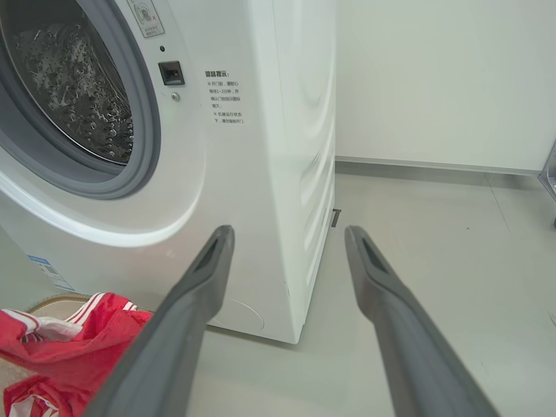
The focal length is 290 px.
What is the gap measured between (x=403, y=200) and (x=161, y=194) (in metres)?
0.698

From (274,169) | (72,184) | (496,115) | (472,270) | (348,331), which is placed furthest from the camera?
(496,115)

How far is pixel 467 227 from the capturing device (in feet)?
2.355

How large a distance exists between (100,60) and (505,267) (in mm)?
1004

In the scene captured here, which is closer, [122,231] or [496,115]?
[122,231]

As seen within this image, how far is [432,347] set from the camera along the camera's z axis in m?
0.062

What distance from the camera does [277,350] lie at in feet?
1.648

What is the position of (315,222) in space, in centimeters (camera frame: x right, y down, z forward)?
(6.7, 2.7, 53.9)

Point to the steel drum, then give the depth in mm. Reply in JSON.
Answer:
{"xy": [76, 87], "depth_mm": 601}

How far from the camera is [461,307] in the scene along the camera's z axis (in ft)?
1.751

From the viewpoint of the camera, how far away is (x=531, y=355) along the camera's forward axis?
0.442 metres

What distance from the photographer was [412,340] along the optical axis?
64mm

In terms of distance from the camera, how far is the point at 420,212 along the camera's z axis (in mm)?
787

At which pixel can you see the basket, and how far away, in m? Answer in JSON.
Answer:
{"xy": [47, 300], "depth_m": 0.462}

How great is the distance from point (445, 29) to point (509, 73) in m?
0.186

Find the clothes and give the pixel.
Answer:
(65,348)

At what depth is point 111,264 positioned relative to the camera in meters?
0.486

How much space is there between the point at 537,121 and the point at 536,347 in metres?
0.555

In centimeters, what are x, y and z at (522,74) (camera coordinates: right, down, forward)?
(56.4, -31.1, 66.4)

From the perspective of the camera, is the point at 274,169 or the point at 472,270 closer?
the point at 274,169
